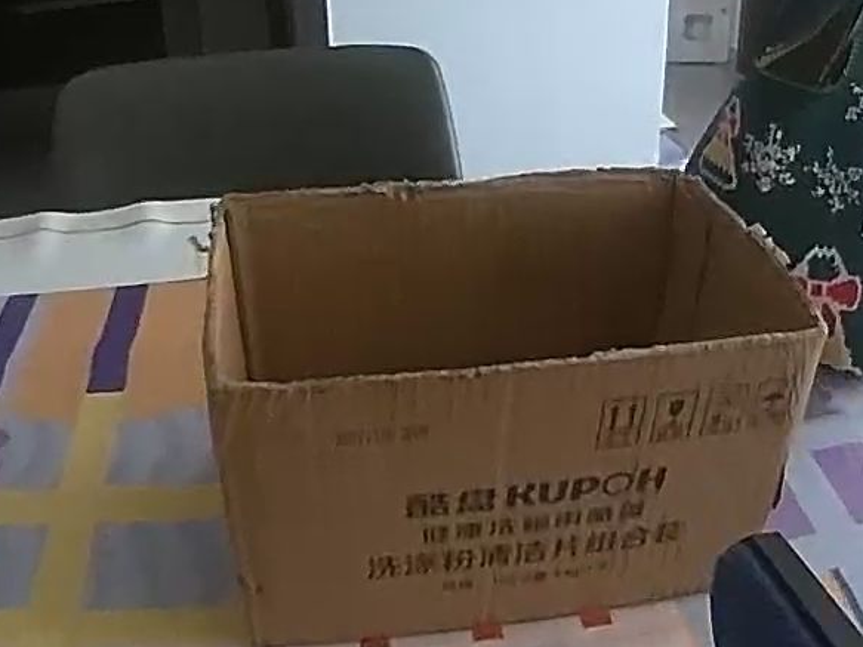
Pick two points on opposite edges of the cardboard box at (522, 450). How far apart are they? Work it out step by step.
True span ≈ 20.5 cm
Edge pixels: (500, 177), (536, 621)
Apparent span = √((536 − 500)² + (621 − 177)²) = 445 px
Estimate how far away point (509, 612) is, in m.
0.373
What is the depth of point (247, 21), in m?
1.662
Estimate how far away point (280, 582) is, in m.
0.349
